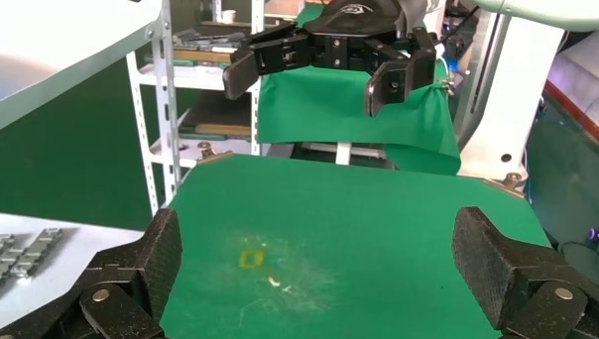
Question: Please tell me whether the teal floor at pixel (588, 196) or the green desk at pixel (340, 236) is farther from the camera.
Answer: The farther one is the teal floor.

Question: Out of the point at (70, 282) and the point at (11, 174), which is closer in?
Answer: Going with the point at (70, 282).

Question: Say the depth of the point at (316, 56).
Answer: Looks like 35.0 cm.

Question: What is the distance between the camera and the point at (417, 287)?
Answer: About 55.4 cm.

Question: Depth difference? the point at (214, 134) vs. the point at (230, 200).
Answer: Looks like 110.7 cm.

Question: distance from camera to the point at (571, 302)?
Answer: About 10.1 cm from the camera.

